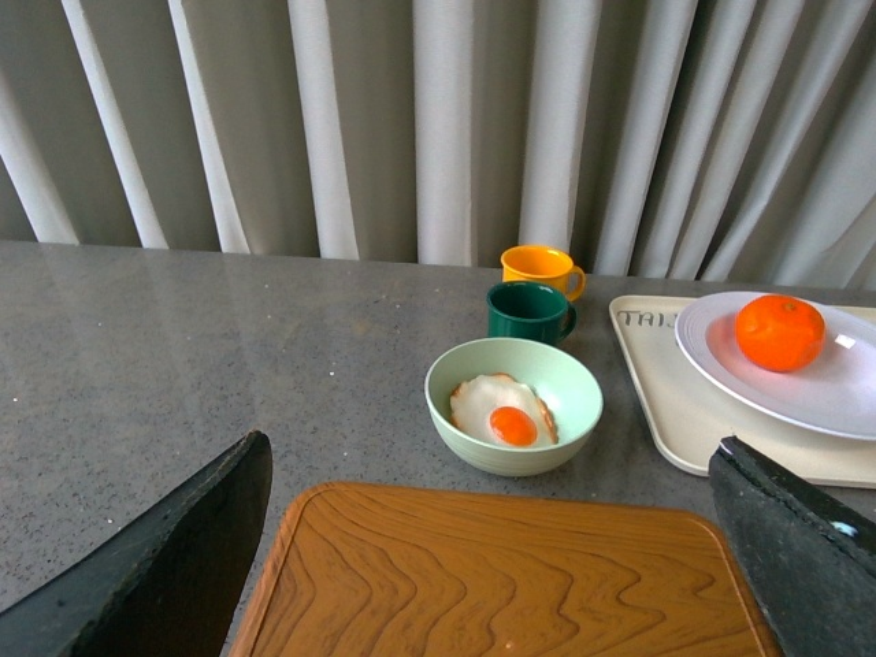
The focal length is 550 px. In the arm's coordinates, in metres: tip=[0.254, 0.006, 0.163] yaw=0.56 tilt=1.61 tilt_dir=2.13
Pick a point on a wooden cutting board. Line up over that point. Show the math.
Wooden cutting board: at (378, 568)
Going straight down, the gripper lands: below the image
Gap right in the image ≈ -0.037 m
Gap up in the image ≈ 0.147 m
Image right, in the arm's axes = (cos(yaw), sin(yaw)) = (cos(0.56), sin(0.56)) = (0.847, 0.531)
Image up, in the arm's axes = (-sin(yaw), cos(yaw)) = (-0.531, 0.847)
Move = gap right × image right + gap up × image up = -0.037 × (0.847, 0.531) + 0.147 × (-0.531, 0.847) = (-0.109, 0.105) m
New position = tip + move = (0.254, 0.006) + (-0.109, 0.105) = (0.145, 0.111) m
Distance to move = √((-0.109)² + 0.105²) = 0.151 m
Lined up already (within 0.02 m)? 0.151 ≥ 0.02, so no
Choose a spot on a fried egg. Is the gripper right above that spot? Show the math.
Fried egg: at (497, 409)
Going straight down, the gripper lands: below the image
Gap right in the image ≈ 0.047 m
Gap up in the image ≈ 0.278 m
Image right, in the arm's axes = (cos(yaw), sin(yaw)) = (cos(0.56), sin(0.56)) = (0.847, 0.531)
Image up, in the arm's axes = (-sin(yaw), cos(yaw)) = (-0.531, 0.847)
Move = gap right × image right + gap up × image up = 0.047 × (0.847, 0.531) + 0.278 × (-0.531, 0.847) = (-0.108, 0.260) m
New position = tip + move = (0.254, 0.006) + (-0.108, 0.260) = (0.146, 0.266) m
Distance to move = √((-0.108)² + 0.260²) = 0.282 m
Lined up (within 0.02 m)? 0.282 ≥ 0.02, so no
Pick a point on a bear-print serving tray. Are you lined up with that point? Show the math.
Bear-print serving tray: at (691, 414)
Going straight down, the gripper lands: below the image
Gap right in the image ≈ 0.221 m
Gap up in the image ≈ 0.307 m
Image right, in the arm's axes = (cos(yaw), sin(yaw)) = (cos(0.56), sin(0.56)) = (0.847, 0.531)
Image up, in the arm's axes = (-sin(yaw), cos(yaw)) = (-0.531, 0.847)
Move = gap right × image right + gap up × image up = 0.221 × (0.847, 0.531) + 0.307 × (-0.531, 0.847) = (0.024, 0.377) m
New position = tip + move = (0.254, 0.006) + (0.024, 0.377) = (0.278, 0.383) m
Distance to move = √(0.024² + 0.377²) = 0.378 m
Lined up (within 0.02 m)? 0.378 ≥ 0.02, so no
